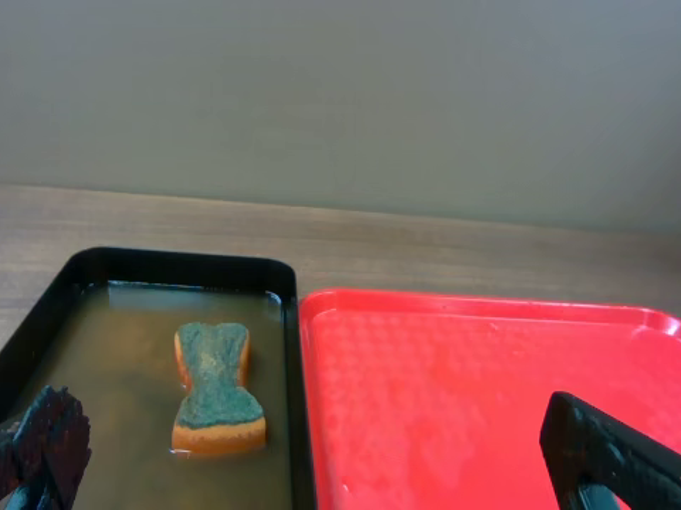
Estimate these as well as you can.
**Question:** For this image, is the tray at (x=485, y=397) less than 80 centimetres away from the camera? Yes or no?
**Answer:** yes

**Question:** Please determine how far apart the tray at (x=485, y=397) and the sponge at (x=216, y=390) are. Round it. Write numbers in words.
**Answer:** twenty centimetres

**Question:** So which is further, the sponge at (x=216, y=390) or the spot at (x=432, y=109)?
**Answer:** the spot at (x=432, y=109)

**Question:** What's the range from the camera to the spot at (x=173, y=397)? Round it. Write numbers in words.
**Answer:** thirty centimetres

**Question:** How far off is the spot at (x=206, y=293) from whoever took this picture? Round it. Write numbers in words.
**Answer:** forty centimetres

